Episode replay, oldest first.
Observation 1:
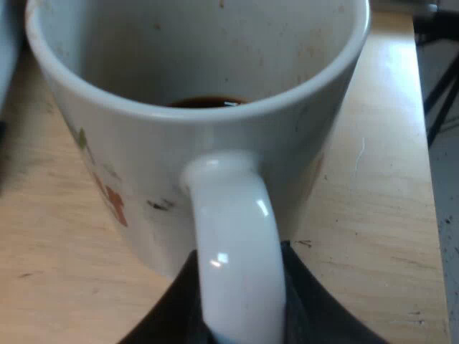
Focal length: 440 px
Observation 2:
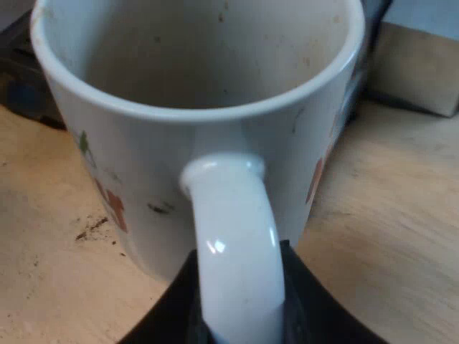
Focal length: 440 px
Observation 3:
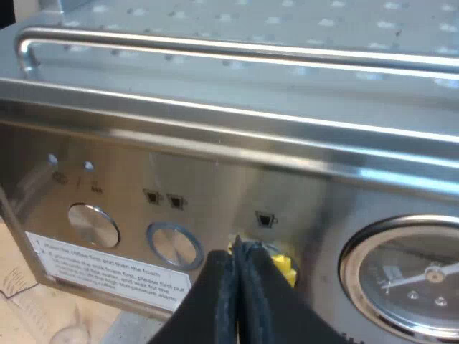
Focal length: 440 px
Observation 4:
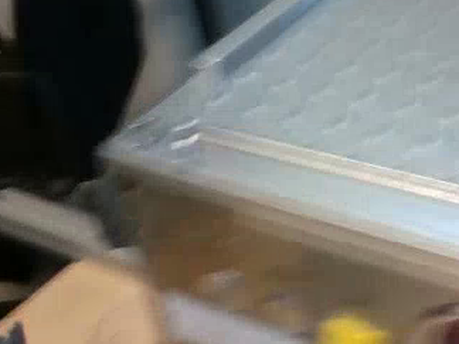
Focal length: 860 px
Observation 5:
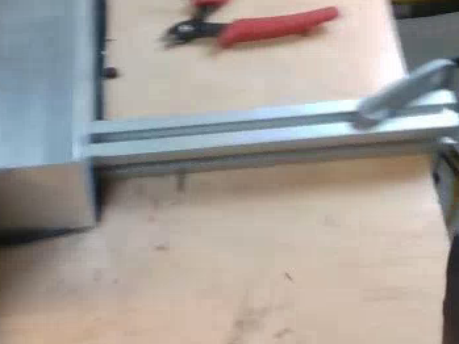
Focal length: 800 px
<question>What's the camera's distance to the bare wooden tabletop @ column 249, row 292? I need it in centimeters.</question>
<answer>50.8 centimeters</answer>
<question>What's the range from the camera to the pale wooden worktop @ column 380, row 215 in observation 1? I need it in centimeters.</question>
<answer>30.0 centimeters</answer>
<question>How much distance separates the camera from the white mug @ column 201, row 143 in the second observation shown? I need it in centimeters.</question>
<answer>9.5 centimeters</answer>
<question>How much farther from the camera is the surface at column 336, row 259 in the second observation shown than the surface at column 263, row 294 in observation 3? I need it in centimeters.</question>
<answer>23.3 centimeters</answer>
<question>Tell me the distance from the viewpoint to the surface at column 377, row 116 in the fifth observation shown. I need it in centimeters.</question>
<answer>53.9 centimeters</answer>
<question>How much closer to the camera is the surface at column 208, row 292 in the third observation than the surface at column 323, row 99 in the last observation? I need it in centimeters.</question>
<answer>49.4 centimeters</answer>
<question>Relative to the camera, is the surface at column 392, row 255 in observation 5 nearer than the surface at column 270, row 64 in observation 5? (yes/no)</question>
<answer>yes</answer>
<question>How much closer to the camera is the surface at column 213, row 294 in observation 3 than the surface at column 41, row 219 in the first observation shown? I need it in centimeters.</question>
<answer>19.1 centimeters</answer>
